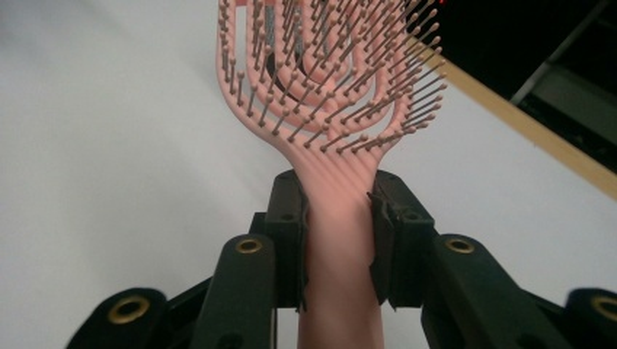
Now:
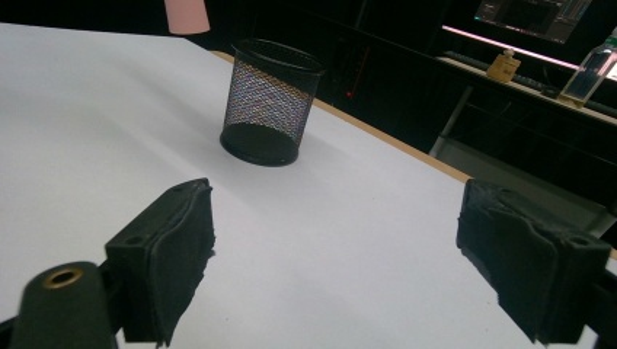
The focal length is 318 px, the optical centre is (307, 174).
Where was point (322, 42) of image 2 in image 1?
out of view
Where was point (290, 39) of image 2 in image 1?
out of view
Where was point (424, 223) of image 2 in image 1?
[451, 182]
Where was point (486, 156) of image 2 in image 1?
[602, 91]
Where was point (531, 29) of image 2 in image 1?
out of view
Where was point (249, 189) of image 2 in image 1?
hidden
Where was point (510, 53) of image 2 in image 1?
out of view
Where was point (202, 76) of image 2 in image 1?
out of view
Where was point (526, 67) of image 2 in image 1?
out of view
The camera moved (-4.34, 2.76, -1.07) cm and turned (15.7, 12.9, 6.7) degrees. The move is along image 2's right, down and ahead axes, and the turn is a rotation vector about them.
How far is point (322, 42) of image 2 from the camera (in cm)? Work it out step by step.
Same point in image 1: out of view, so can't triangulate
Depth: about 158.4 cm
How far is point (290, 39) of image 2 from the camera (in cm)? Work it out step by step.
Same point in image 1: out of view, so can't triangulate
Depth: about 160.0 cm
